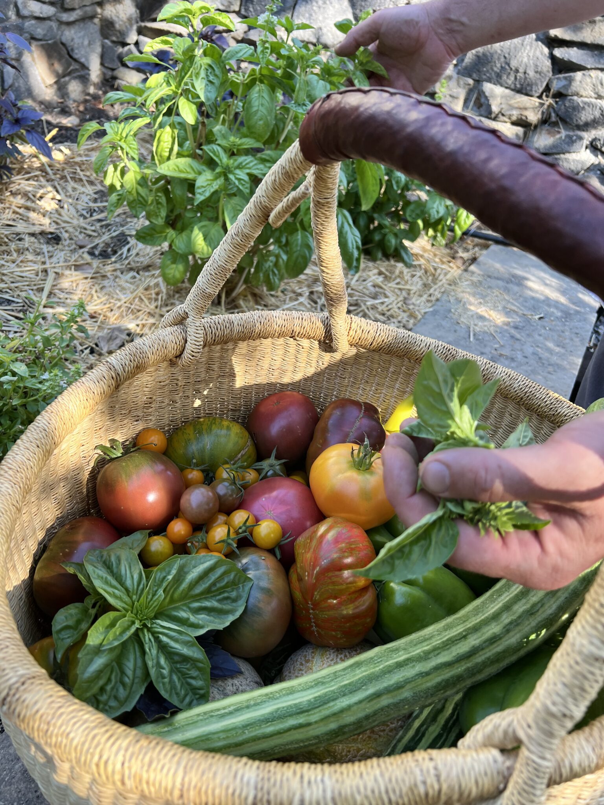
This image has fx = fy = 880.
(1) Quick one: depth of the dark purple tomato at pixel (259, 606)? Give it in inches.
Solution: The camera is 27.9 inches from the dark purple tomato at pixel (259, 606).
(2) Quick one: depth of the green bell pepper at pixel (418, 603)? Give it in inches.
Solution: The camera is 27.7 inches from the green bell pepper at pixel (418, 603).
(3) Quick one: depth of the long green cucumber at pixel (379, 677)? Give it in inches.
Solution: The camera is 24.8 inches from the long green cucumber at pixel (379, 677).
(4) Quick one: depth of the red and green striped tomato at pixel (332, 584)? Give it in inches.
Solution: The camera is 27.6 inches from the red and green striped tomato at pixel (332, 584).
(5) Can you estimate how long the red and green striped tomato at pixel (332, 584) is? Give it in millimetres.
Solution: Best guess, 105 millimetres.
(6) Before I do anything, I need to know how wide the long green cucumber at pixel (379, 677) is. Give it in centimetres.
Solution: Around 4.9 centimetres, I'd say.
